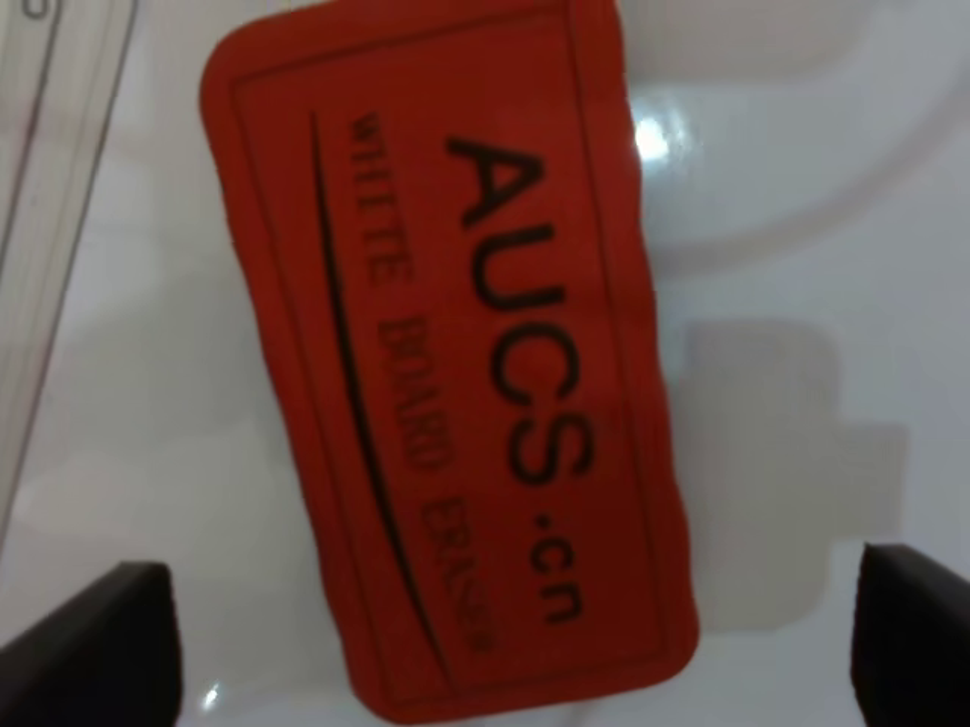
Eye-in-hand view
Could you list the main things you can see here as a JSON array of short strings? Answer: ["red whiteboard eraser", "glossy white surface", "clear strip with a dark marking", "two dark gripper tips"]
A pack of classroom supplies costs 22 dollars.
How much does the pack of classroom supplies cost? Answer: The pack of classroom supplies costs 22 dollars.
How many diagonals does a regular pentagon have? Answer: Five diagonals
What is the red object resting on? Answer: The red object is resting on a glossy white surface.
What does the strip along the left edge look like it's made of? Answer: It seems to be made of clear plastic.
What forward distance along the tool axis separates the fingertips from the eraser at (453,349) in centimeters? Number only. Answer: 1.9
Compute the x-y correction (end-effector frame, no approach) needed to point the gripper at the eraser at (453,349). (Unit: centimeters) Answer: 0.7 to the left, 2.7 up
